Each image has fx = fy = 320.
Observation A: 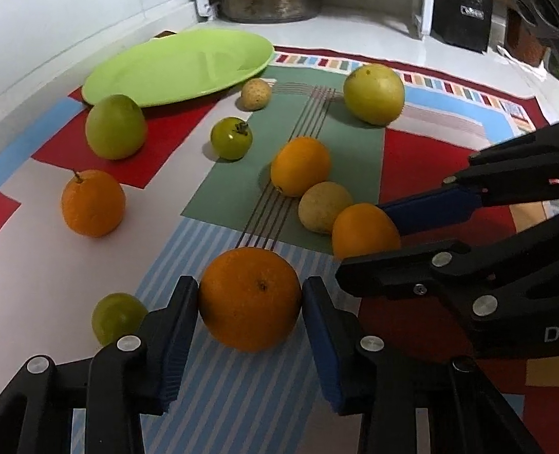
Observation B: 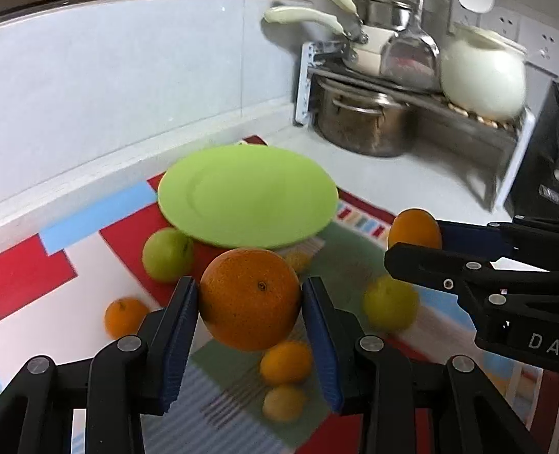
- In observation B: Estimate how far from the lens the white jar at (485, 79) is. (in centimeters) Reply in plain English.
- Close to 33.6 centimeters.
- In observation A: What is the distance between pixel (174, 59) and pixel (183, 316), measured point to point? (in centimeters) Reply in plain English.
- They're about 34.7 centimeters apart.
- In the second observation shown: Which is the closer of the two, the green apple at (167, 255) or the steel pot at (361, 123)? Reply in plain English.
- The green apple is nearer.
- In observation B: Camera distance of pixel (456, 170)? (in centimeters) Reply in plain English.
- I'd say 52.9 centimeters.
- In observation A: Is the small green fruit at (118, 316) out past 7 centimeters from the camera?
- Yes
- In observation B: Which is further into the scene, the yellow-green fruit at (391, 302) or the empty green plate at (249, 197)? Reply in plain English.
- Looks like the empty green plate.
